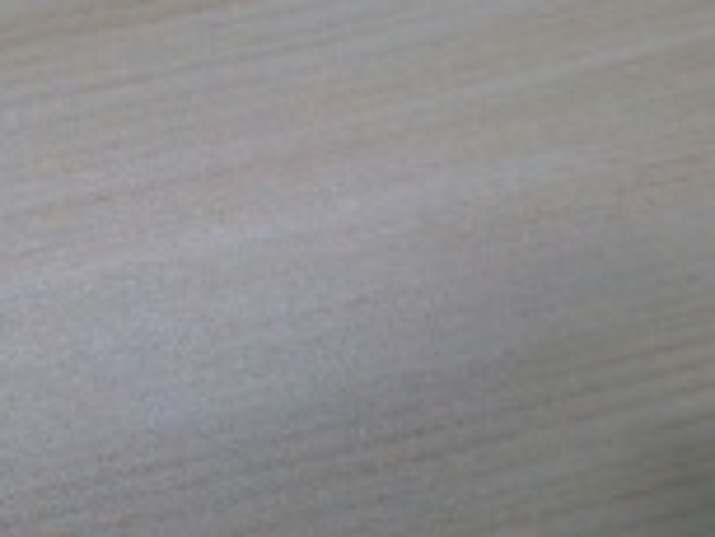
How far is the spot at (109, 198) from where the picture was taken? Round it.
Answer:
5 in.
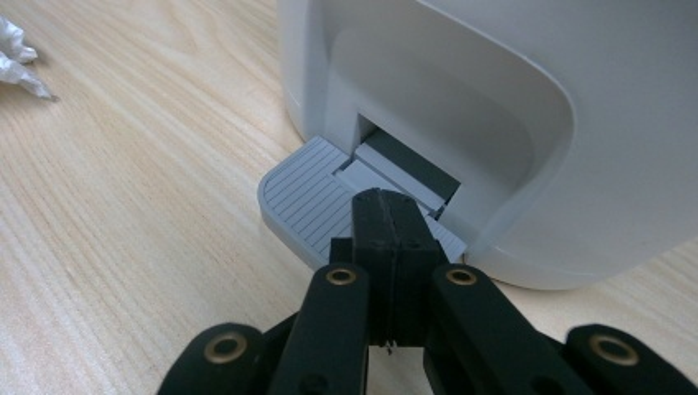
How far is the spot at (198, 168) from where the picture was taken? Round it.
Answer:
5 in.
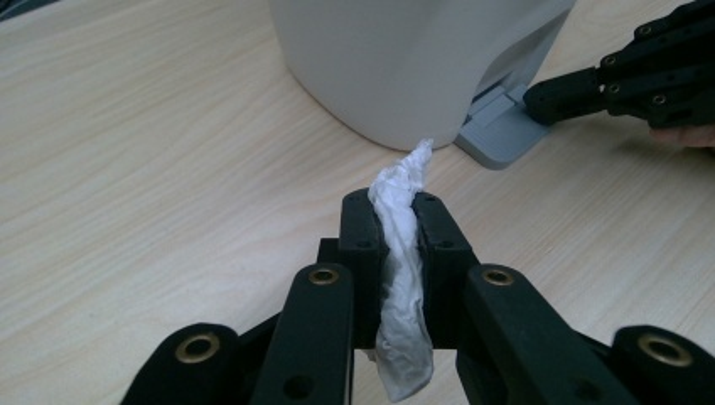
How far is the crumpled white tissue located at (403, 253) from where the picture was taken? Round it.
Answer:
4 in.
